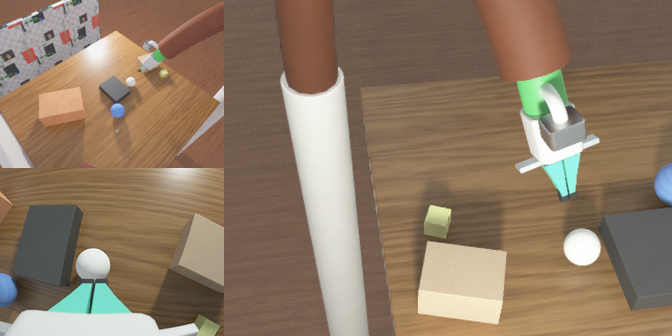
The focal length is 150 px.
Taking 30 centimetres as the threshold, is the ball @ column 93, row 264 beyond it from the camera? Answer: no
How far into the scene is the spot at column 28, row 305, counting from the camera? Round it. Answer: approximately 21 centimetres
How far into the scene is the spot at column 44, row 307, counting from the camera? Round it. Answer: approximately 21 centimetres
